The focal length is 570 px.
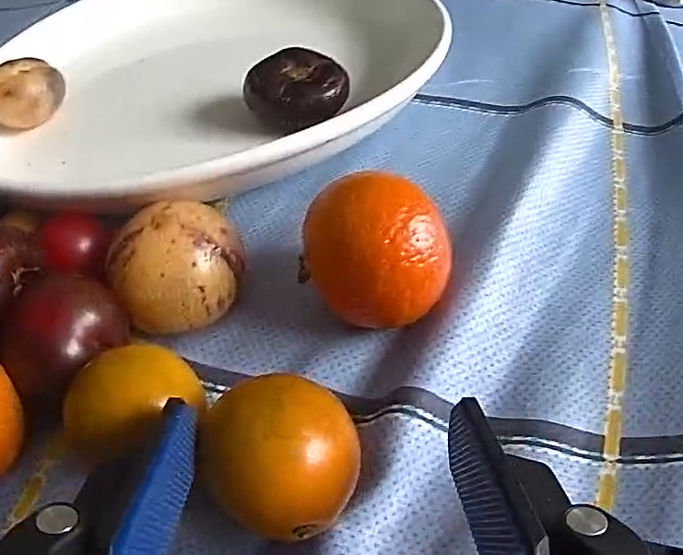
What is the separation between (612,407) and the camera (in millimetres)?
144

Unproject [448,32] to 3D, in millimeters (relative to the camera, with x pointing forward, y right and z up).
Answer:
(229, 47, 107)

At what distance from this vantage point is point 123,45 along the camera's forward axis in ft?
1.032

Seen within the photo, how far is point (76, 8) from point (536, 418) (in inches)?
13.83

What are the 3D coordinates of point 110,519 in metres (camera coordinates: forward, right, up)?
(0.075, -0.034, -0.036)

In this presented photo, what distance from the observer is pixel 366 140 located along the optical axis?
24.0 cm

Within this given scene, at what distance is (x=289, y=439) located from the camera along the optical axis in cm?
11.3

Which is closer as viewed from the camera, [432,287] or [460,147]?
[432,287]

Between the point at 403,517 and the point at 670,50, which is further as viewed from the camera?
the point at 670,50

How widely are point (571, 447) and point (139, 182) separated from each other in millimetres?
147

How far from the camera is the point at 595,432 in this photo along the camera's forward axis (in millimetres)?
140

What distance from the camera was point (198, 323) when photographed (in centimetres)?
16.7

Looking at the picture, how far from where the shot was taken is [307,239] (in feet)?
0.526

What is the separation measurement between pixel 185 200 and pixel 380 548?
12.0 centimetres

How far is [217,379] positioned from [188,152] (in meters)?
0.106

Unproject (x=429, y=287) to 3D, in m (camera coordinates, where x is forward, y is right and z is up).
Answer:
(0.153, 0.024, -0.003)

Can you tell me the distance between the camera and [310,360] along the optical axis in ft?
0.543

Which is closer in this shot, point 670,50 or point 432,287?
point 432,287

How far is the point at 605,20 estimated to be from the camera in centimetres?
32.1

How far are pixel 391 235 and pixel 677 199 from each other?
13.0 centimetres

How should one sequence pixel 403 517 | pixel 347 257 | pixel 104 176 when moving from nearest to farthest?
pixel 403 517 < pixel 347 257 < pixel 104 176

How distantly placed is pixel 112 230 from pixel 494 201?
137mm

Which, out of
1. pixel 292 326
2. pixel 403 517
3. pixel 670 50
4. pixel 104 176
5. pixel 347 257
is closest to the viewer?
pixel 403 517
